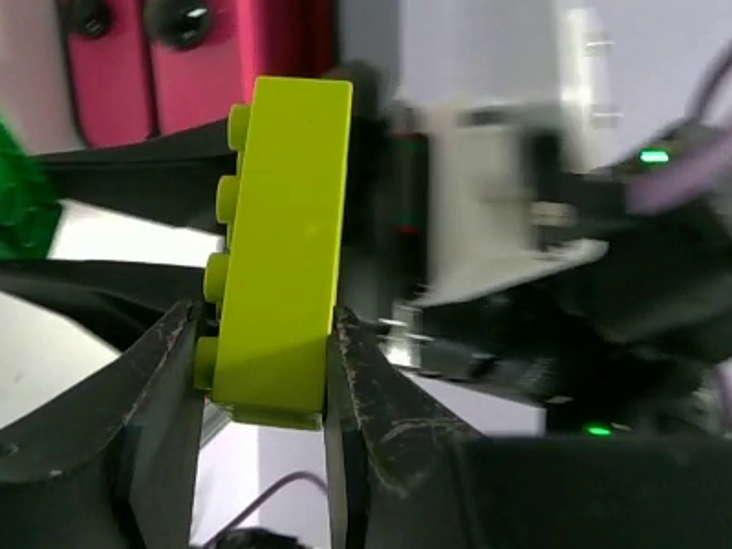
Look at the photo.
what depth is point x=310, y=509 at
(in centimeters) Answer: around 85.0 centimeters
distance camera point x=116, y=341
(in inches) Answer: around 9.2 inches
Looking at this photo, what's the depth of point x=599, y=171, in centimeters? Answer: around 15.6 centimeters
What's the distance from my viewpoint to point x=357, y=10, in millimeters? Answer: around 430 millimeters
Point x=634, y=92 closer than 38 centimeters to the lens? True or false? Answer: false
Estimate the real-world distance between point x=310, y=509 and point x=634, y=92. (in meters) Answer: around 0.567 meters
